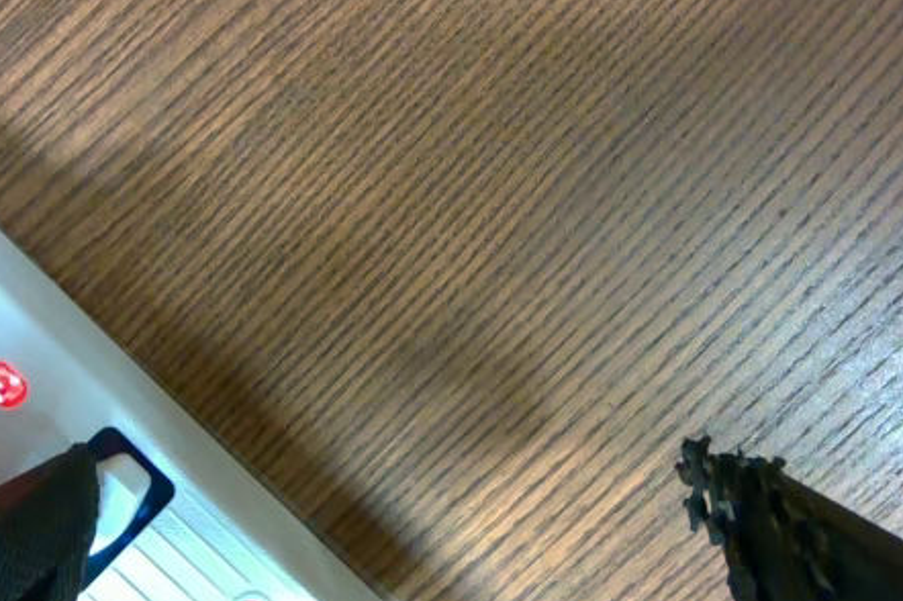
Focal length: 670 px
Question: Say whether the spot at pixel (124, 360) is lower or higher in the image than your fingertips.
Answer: Higher.

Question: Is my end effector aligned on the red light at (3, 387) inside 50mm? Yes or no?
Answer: No.

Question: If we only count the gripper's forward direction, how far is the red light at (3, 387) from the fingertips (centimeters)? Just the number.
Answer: 1.0

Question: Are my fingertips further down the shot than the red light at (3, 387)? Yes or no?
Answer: Yes.

